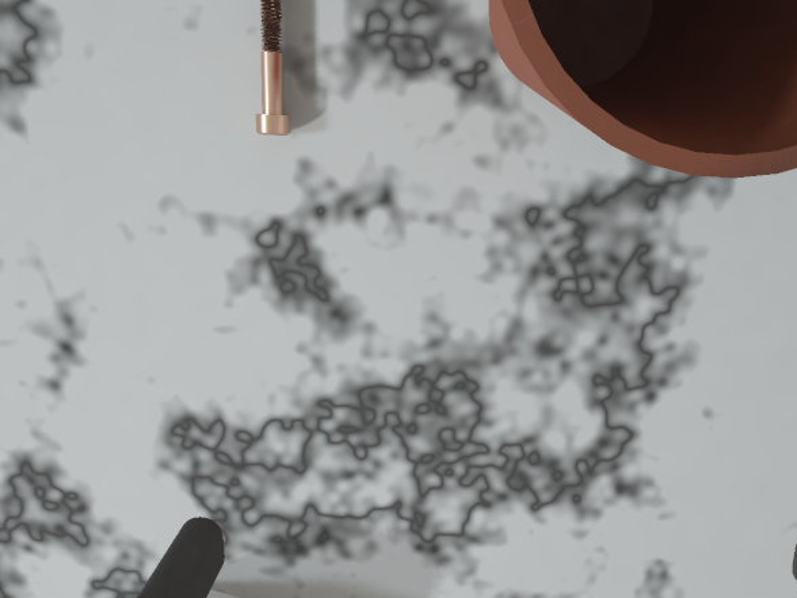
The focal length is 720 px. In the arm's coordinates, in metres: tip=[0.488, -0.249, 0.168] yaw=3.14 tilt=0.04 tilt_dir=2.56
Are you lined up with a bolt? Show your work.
Bolt: pixel (271, 72)
Going straight down, the gripper lands at: (464, 318)
Error right in the image ~ -0.053 m
Error up in the image ~ 0.071 m
Image right, in the arm's axes = (cos(yaw), sin(yaw)) = (cos(3.14), sin(3.14)) = (-1.000, 0.002)
Image up, in the arm's axes = (-sin(yaw), cos(yaw)) = (-0.002, -1.000)
Move = error right * image right + error up * image up = -0.053 * (-1.000, 0.002) + 0.071 * (-0.002, -1.000) = (0.053, -0.071) m
Target = tip + move = (0.488, -0.249) + (0.053, -0.071) = (0.541, -0.320) m
Distance to move = sqrt(0.053**2 + (-0.071)**2) = 0.089 m
Lined up (within 0.02 m)? 0.089 >= 0.02, so no
